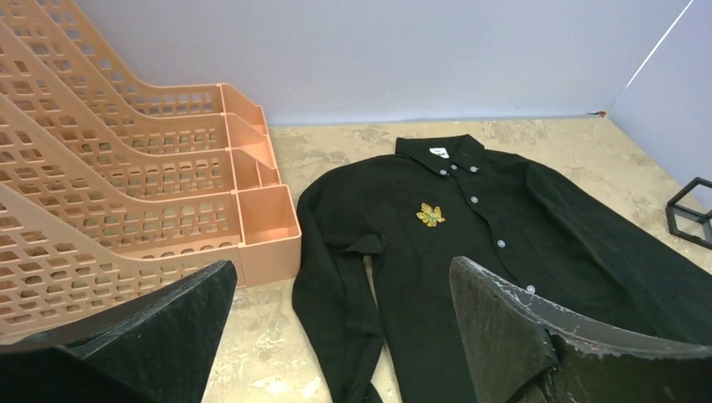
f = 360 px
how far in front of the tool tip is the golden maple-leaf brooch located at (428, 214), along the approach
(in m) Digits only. 0.286
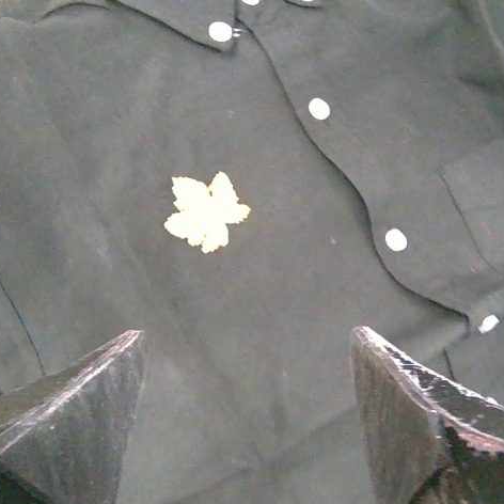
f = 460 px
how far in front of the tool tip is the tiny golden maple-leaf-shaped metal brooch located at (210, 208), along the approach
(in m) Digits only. 0.103
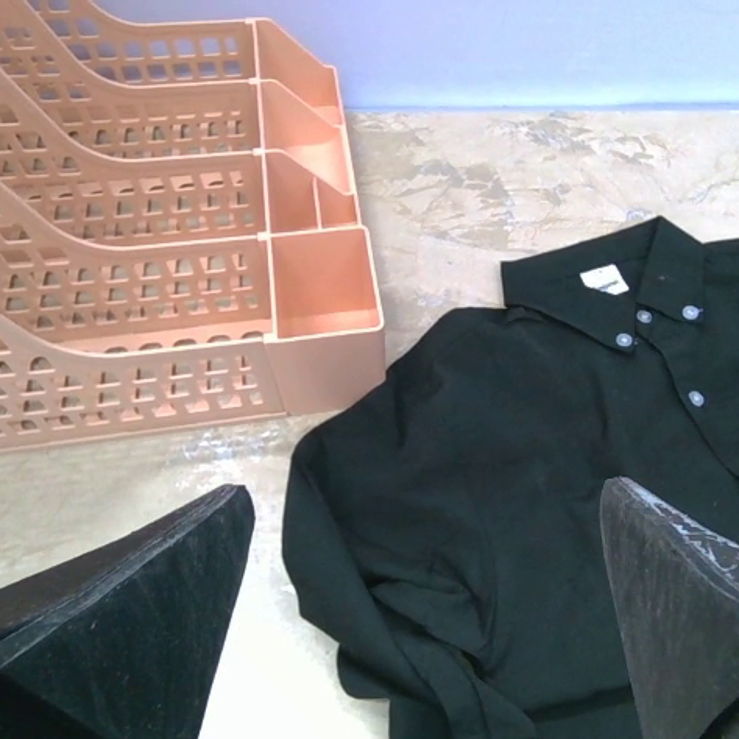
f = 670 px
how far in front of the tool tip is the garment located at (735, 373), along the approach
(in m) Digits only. 0.252
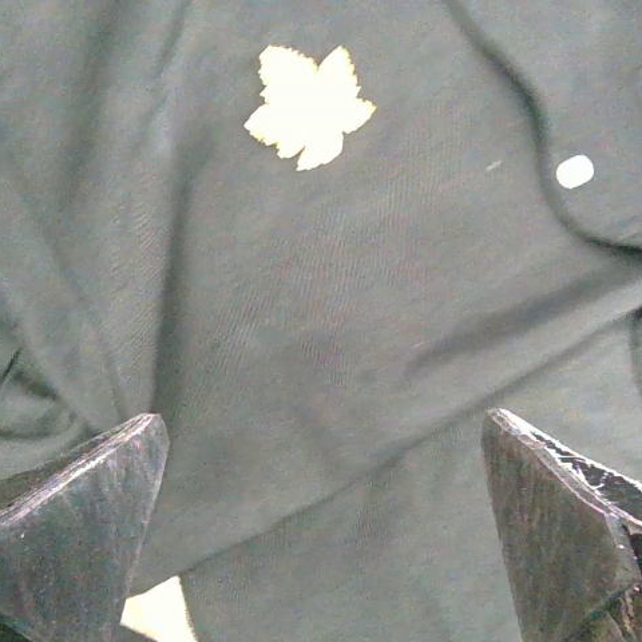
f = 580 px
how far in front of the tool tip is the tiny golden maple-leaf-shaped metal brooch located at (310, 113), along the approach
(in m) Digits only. 0.112
